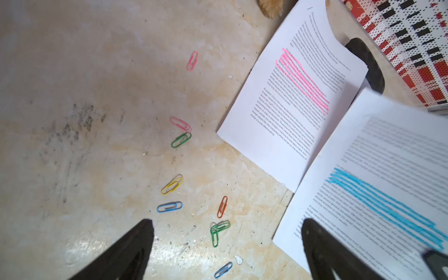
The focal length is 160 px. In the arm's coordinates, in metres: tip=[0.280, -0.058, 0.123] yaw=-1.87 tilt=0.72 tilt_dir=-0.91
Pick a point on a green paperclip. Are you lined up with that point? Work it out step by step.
Green paperclip: at (185, 139)
Where the gripper would land if it went straight down: (185, 190)
Offset right in the picture ≈ -0.001 m
Offset up in the picture ≈ 0.060 m
Picture right, in the arm's axes = (cos(yaw), sin(yaw)) = (cos(-1.87), sin(-1.87)) = (-0.295, -0.956)
Picture up, in the arm's axes = (-sin(yaw), cos(yaw)) = (0.956, -0.295)
Move = offset right × picture right + offset up × picture up = -0.001 × (-0.295, -0.956) + 0.060 × (0.956, -0.295) = (0.058, -0.017) m
Goal = tip + move = (0.280, -0.058) + (0.058, -0.017) = (0.338, -0.075) m
Length of the move = √(0.058² + (-0.017)²) = 0.060 m
Lined up (within 0.02 m)? 0.060 ≥ 0.02, so no
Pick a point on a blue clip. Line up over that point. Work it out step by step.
Blue clip: at (170, 206)
Where the gripper would land if it went straight down: (185, 190)
Offset right in the picture ≈ -0.017 m
Offset up in the picture ≈ -0.016 m
Picture right, in the arm's axes = (cos(yaw), sin(yaw)) = (cos(-1.87), sin(-1.87)) = (-0.295, -0.956)
Picture up, in the arm's axes = (-sin(yaw), cos(yaw)) = (0.956, -0.295)
Move = offset right × picture right + offset up × picture up = -0.017 × (-0.295, -0.956) + (-0.016) × (0.956, -0.295) = (-0.010, 0.021) m
Goal = tip + move = (0.280, -0.058) + (-0.010, 0.021) = (0.270, -0.037) m
Length of the move = √((-0.010)² + 0.021²) = 0.023 m
Lined up to begin with (within 0.02 m)? 0.023 ≥ 0.02, so no
